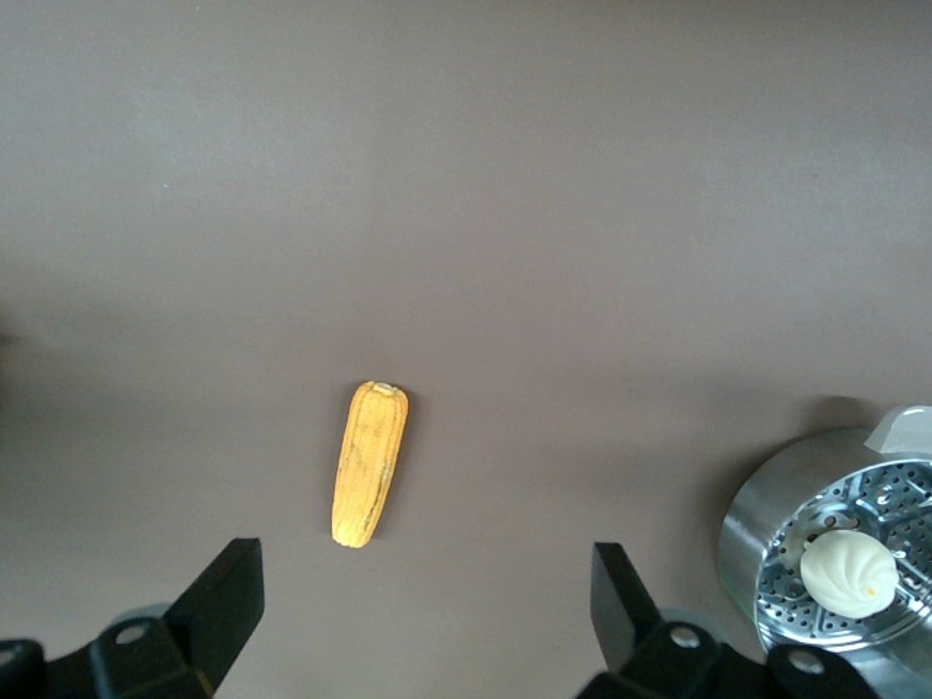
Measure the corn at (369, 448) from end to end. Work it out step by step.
Physical size ≈ 15.2 cm
Endpoints: (348, 544), (384, 385)
Apparent size = √((384 - 348)² + (544 - 385)²) = 163 px
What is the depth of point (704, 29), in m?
0.454
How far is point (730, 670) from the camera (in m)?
0.101
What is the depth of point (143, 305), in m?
0.510
